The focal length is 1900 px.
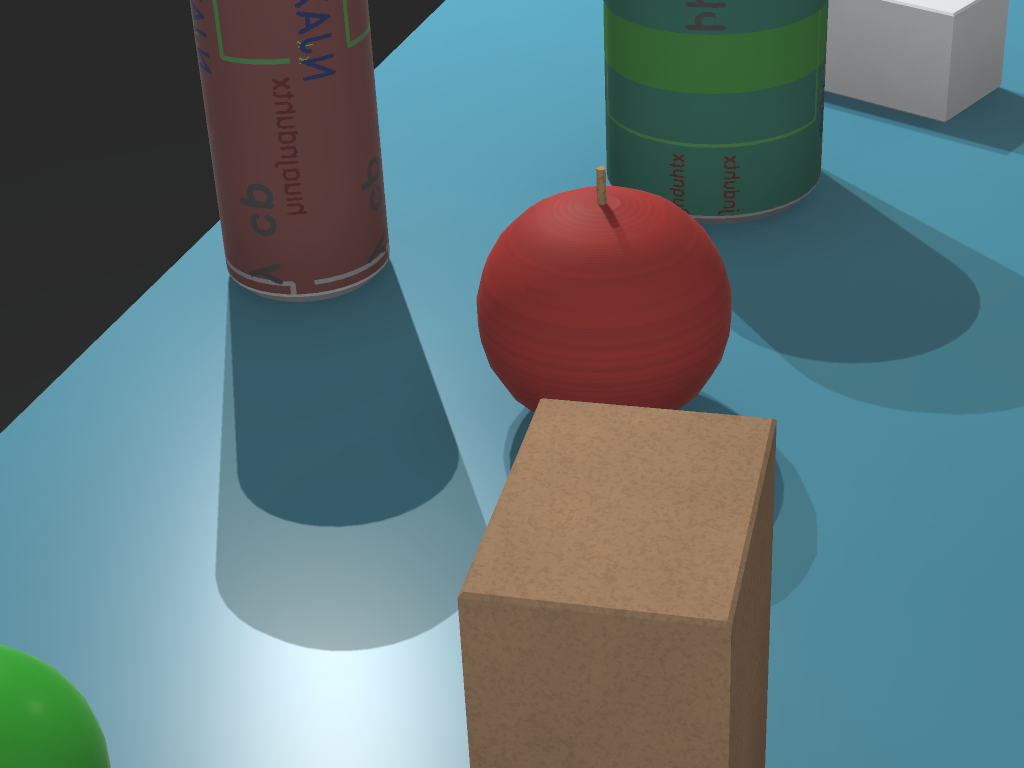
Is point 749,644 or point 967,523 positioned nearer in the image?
point 749,644

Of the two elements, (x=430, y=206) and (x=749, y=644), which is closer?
(x=749, y=644)

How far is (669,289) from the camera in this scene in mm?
494

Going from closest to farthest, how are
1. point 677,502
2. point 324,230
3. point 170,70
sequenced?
point 677,502, point 324,230, point 170,70

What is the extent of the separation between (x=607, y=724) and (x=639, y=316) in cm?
18.0

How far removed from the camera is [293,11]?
21.64 inches

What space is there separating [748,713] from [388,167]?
1.209ft

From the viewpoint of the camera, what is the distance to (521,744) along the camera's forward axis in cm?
33.5

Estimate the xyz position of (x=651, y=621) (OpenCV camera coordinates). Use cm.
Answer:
(2.3, 3.9, 31.4)

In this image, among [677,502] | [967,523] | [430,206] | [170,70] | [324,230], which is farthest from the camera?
[170,70]

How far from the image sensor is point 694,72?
1.986 ft

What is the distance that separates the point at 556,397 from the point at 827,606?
3.65 inches

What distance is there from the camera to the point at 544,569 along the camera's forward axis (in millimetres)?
326

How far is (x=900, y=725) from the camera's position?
0.423 m

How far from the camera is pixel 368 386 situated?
55.7 cm

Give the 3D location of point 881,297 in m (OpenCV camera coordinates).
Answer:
(0.114, -0.027, 0.589)

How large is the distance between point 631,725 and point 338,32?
0.961 feet

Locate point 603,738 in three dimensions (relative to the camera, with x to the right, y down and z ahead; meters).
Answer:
(0.016, 0.061, 0.330)

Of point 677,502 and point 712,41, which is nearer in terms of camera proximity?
point 677,502

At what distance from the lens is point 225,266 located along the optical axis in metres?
0.626

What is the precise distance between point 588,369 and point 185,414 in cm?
12.7

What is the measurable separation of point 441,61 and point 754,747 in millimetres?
449

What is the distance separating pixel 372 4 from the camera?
9.095 ft
